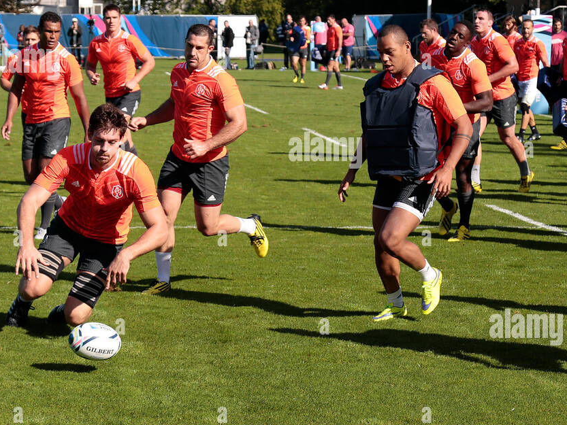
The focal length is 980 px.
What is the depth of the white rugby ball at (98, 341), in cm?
633.6
